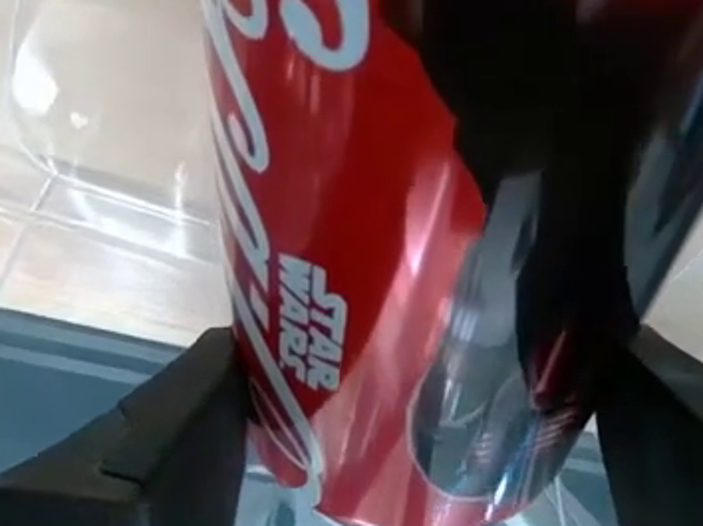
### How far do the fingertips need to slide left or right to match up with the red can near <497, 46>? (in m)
About 0.003 metres to the right, I think.

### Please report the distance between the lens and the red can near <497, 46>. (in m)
0.051 metres from the camera.

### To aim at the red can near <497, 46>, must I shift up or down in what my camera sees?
Up from the camera's view.

